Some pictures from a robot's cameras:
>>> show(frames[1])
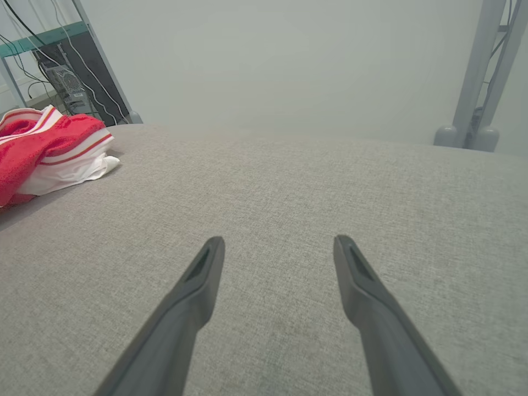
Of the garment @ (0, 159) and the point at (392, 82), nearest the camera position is the garment @ (0, 159).
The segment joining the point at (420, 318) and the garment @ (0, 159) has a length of 393 mm.
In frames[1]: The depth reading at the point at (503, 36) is 412 mm.
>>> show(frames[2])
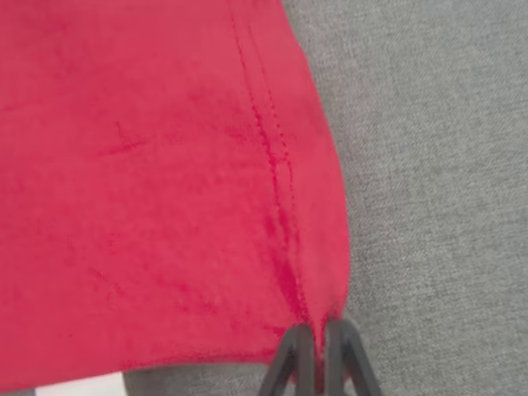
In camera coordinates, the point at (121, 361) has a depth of 124 mm.
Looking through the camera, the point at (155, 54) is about 152 mm away.
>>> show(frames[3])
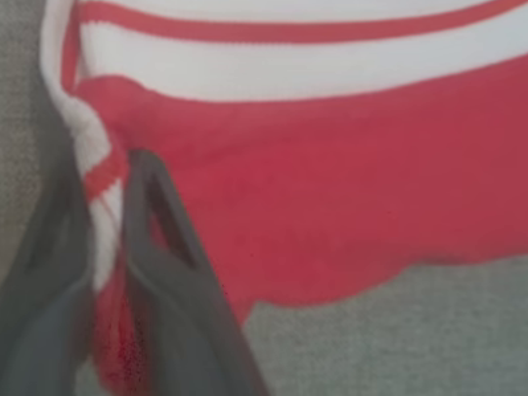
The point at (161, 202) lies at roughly 92 mm from the camera.
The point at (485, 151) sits 161 mm from the camera.
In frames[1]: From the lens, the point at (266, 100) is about 679 mm away.
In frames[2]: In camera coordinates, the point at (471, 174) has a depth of 144 mm.
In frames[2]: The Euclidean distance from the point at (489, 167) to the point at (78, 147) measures 118 mm.
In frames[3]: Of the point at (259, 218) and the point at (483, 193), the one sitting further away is the point at (483, 193).
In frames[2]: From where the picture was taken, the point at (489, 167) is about 144 mm away.
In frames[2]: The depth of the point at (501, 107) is 150 mm.
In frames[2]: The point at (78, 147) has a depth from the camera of 147 mm.
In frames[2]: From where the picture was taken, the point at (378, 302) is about 133 mm away.
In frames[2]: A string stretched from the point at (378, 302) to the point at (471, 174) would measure 48 mm.
